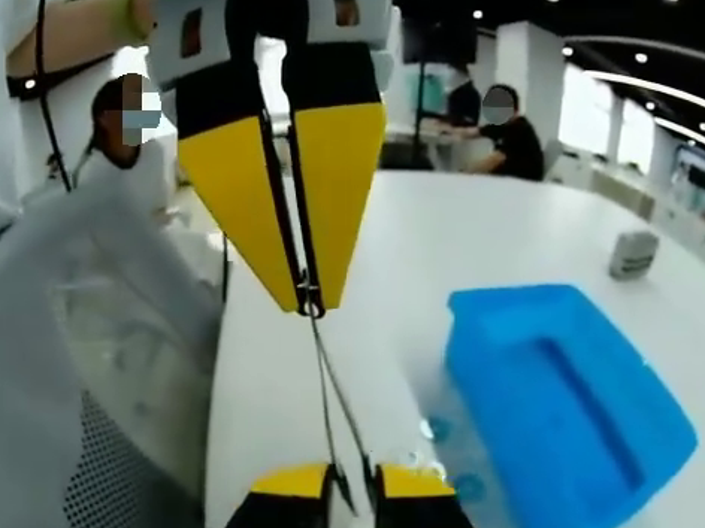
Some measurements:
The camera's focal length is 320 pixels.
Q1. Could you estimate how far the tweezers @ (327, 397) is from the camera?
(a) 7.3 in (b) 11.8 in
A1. a

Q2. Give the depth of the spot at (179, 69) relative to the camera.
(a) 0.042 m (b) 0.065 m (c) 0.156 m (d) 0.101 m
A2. b

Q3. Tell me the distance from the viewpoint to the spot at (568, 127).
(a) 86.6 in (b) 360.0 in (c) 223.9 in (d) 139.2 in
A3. d

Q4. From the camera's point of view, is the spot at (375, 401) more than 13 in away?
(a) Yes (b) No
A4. b

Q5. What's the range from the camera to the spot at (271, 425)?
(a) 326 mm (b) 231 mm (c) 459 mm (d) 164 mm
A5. d

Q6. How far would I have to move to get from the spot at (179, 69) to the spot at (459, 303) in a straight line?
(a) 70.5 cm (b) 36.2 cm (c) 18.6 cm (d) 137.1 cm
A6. c

